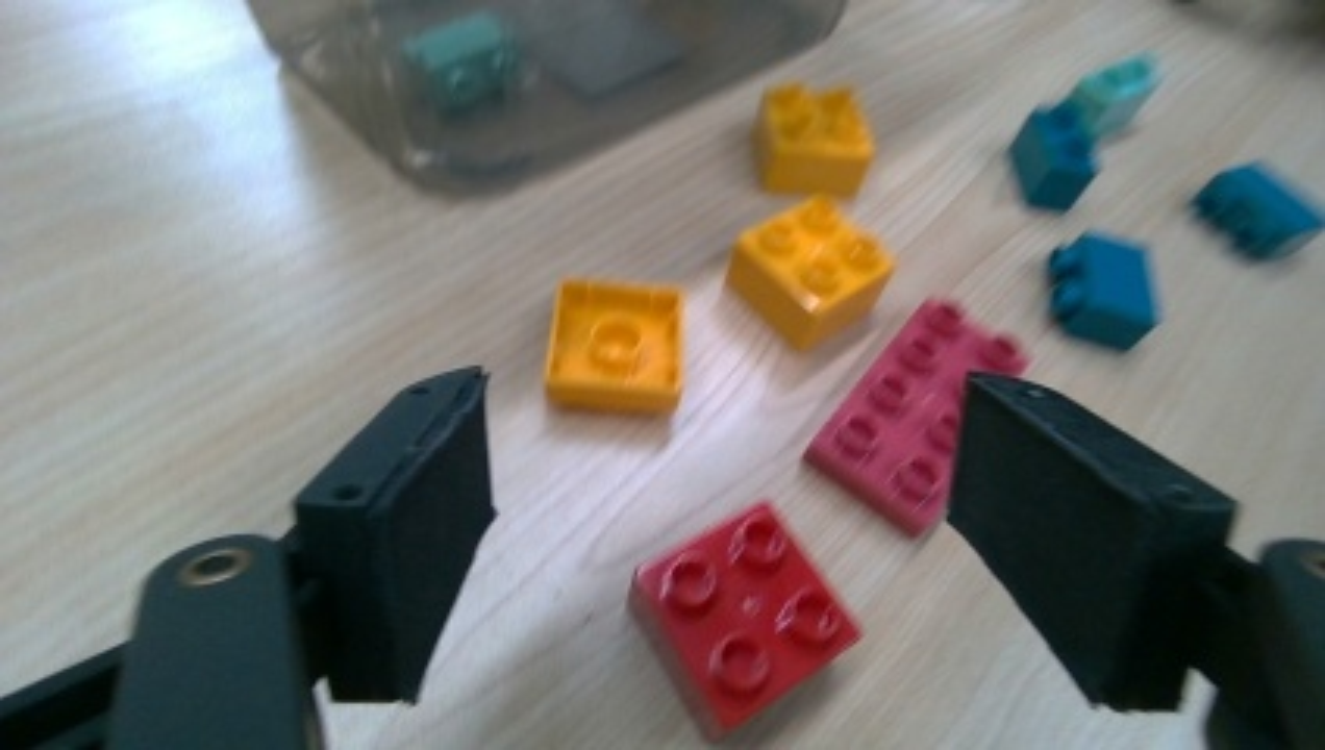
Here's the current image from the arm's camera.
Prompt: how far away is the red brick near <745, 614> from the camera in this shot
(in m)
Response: 0.124 m

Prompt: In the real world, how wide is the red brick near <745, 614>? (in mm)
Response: 31 mm

